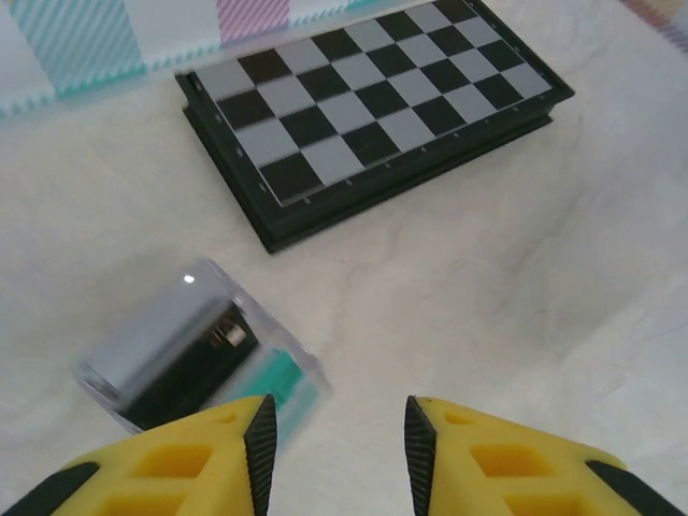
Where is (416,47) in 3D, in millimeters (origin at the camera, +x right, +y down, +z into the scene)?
(81, -218, 432)

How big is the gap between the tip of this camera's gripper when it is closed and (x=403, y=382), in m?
0.24

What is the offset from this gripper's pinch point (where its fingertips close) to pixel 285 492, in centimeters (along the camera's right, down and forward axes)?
(-3.6, 12.0, 18.6)

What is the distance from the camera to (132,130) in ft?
1.27

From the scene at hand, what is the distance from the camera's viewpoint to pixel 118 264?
329mm

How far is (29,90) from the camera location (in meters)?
0.39

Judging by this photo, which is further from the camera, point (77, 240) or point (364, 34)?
point (364, 34)

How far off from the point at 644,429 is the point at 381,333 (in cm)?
22.3

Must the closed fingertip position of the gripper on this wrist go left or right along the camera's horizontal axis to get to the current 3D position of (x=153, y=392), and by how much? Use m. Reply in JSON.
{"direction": "left", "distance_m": 0.106}

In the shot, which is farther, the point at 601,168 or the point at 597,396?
the point at 601,168

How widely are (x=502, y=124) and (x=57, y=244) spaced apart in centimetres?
40.4

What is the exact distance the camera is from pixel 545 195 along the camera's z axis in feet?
1.39

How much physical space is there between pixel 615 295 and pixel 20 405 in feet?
1.58

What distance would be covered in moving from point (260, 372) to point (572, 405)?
0.25m

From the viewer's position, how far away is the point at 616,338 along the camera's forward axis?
0.36 meters

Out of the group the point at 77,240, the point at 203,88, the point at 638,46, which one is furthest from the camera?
the point at 638,46

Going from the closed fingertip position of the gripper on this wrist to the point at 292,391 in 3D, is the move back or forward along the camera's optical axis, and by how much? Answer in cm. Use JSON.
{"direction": "forward", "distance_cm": 17.9}

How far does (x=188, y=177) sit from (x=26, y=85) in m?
0.17

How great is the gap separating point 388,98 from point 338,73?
54 millimetres

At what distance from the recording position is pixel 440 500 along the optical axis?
0.07 metres

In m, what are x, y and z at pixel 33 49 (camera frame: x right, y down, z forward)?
(-0.263, -0.181, 0.361)

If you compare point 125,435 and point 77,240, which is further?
point 77,240

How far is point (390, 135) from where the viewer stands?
374mm

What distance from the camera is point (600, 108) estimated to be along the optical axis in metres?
0.50

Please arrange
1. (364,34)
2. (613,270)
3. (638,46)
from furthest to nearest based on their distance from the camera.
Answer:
(638,46), (364,34), (613,270)

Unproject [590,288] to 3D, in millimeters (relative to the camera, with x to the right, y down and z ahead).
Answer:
(231, 27, 383)

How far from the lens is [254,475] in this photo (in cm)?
7.3
